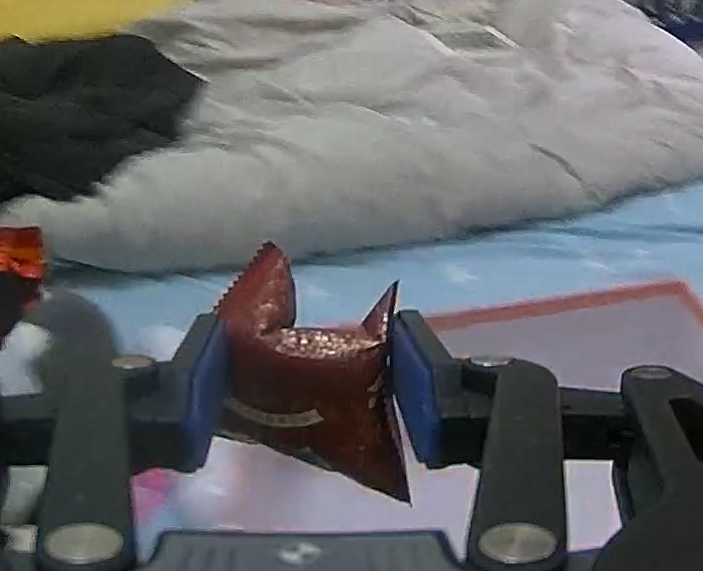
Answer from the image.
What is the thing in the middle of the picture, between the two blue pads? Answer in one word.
Packet
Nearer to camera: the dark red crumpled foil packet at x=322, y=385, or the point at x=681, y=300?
The dark red crumpled foil packet
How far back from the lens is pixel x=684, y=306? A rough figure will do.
0.49 m
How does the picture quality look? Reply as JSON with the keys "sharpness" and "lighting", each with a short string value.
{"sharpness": "somewhat soft and grainy", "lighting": "moderate, fairly even"}
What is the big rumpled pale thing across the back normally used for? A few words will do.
Keeping warm in bed
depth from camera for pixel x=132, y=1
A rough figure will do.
1.68 m
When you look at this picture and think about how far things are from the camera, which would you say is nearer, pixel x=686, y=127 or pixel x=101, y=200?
Pixel x=101, y=200
